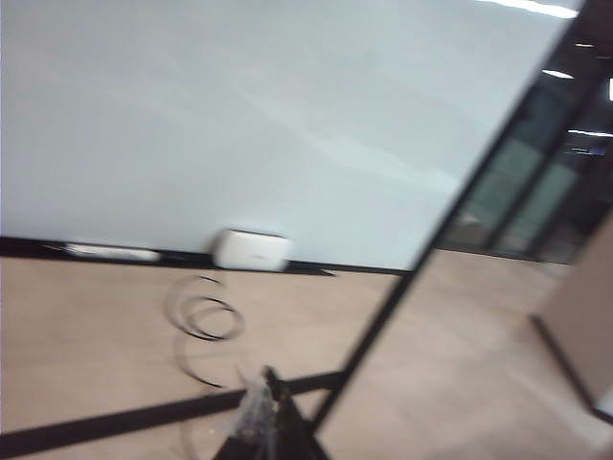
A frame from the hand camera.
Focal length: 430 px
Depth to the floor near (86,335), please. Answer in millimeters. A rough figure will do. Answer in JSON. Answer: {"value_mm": 1356}
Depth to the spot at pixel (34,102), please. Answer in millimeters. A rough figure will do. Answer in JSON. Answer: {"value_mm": 449}
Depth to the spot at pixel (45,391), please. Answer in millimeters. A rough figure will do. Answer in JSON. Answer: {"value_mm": 1130}
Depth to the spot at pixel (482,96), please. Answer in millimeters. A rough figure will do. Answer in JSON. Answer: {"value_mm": 848}
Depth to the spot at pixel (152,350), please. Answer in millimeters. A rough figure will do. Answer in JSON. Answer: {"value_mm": 1419}
